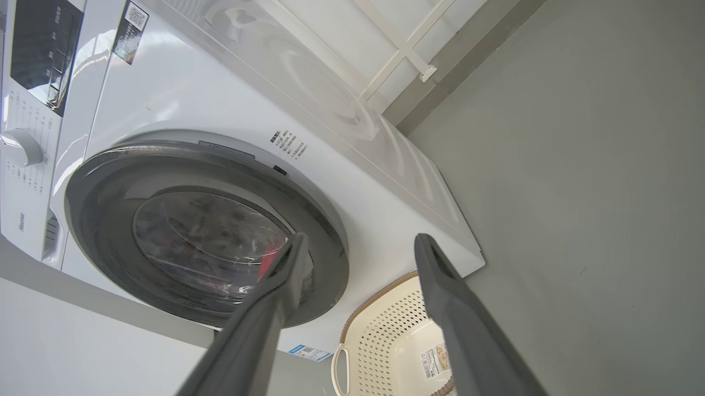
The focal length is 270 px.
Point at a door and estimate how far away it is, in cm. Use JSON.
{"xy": [110, 181], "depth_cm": 36.7}
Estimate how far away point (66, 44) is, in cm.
30.5
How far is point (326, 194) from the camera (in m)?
0.443
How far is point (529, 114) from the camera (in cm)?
71.1
